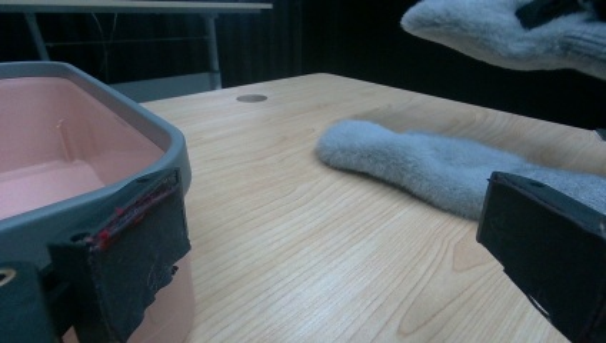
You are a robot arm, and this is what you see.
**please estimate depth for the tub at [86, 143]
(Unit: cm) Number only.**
26.4

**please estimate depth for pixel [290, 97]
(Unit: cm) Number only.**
51.4

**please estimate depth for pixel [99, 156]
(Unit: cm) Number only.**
23.8

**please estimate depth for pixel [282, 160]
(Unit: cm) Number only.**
30.6

